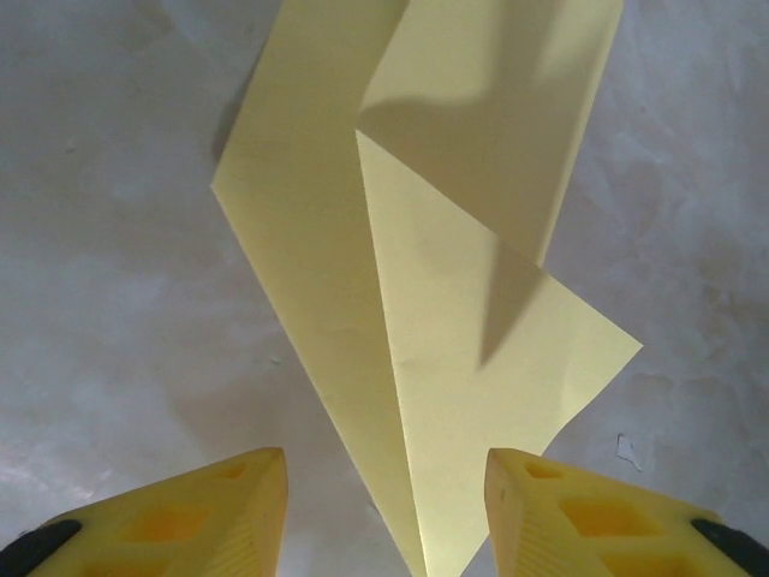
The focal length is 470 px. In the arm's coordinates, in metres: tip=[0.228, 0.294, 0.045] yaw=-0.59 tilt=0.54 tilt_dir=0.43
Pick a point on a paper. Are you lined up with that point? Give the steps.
Paper: at (399, 156)
Spot straight below the gripper: (345, 424)
Error right in the image ≈ 0.015 m
Error up in the image ≈ 0.074 m
Image right, in the arm's axes = (cos(yaw), sin(yaw)) = (cos(-0.59), sin(-0.59)) = (0.831, -0.556)
Image up, in the arm's axes = (-sin(yaw), cos(yaw)) = (0.556, 0.831)
Move = error right × image right + error up × image up = 0.015 × (0.831, -0.556) + 0.074 × (0.556, 0.831) = (0.054, 0.053) m
Goal = tip + move = (0.228, 0.294) + (0.054, 0.053) = (0.282, 0.347) m
Distance to move = √(0.054² + 0.053²) = 0.076 m
Lined up (within 0.02 m)? 0.076 ≥ 0.02, so no
